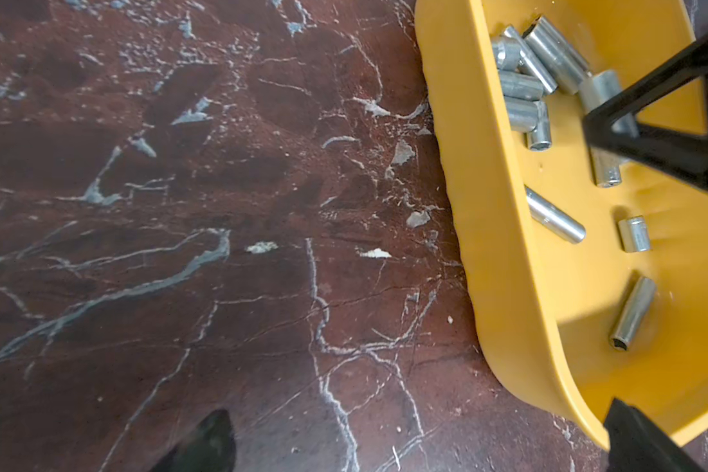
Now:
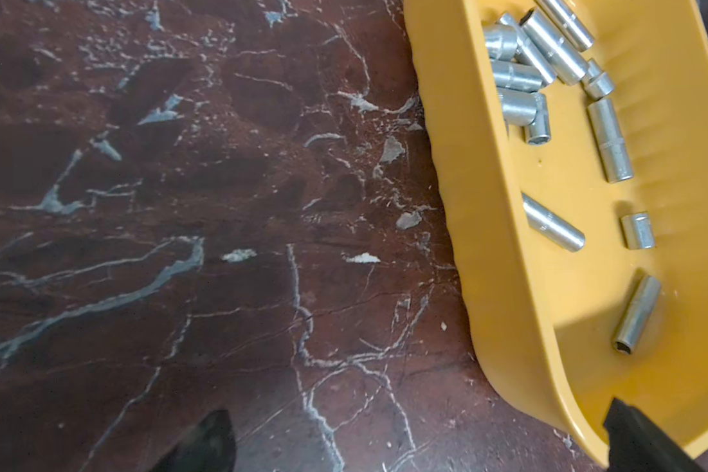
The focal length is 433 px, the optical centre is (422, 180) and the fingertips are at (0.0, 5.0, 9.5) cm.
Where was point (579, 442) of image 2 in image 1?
[578, 429]
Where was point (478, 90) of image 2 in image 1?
[485, 97]
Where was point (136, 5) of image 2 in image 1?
[170, 15]
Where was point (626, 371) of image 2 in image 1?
[622, 367]
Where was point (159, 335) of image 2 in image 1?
[188, 319]
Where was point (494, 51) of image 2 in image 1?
[499, 61]
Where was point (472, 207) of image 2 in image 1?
[477, 207]
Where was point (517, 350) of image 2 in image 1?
[520, 340]
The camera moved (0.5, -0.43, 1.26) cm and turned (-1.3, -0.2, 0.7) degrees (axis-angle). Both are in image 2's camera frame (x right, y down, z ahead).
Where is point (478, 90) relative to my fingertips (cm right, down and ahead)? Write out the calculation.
In image 1: (485, 97)
Lens distortion: small
Without the rotation = (485, 97) rotated by (1.3, 0.2, -0.7) degrees = (486, 86)
Parallax in x = 486 - 478 = 8 px, too small to triangulate
Depth by eye ≈ 15.6 cm
Right of the camera ≈ 2.0 cm
Down from the camera ≈ -3.0 cm
From the fingertips = (right, down, depth) - fingertips = (2.0, -3.0, 15.6) - (0.0, 5.0, 9.5) = (2.0, -8.0, 6.1) cm
Would closing now pinch that exact spot? no
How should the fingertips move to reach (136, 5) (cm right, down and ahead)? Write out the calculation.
In image 1: (170, 15)
Lens distortion: small
Without the rotation = (170, 15) rotated by (1.3, 0.2, -0.7) degrees = (168, 7)
Parallax in x = 168 - 136 = 32 px
Pixels from centre = 168 - 422 = -254 px
Depth = (focal length × move right - pixels from centre × move ahead) / parallax = (433 × 0.5 - (-254) × 1.26) / 32 = (216.5 - (-320.04)) / 32 = 536.54 / 32 = 16.8 cm
Right of the camera ≈ -11.2 cm
Down from the camera ≈ -6.4 cm
From the fingertips = (right, down, depth) - fingertips = (-11.2, -6.4, 16.8) - (0.0, 5.0, 9.5) = (-11.2, -11.4, 7.3) cm
Would closing now pinch that exact spot? no
